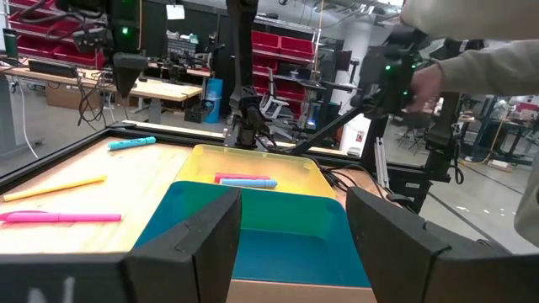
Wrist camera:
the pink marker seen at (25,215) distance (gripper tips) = 42.3 cm
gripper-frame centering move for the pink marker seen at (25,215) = left 33.8 cm; down 14.4 cm
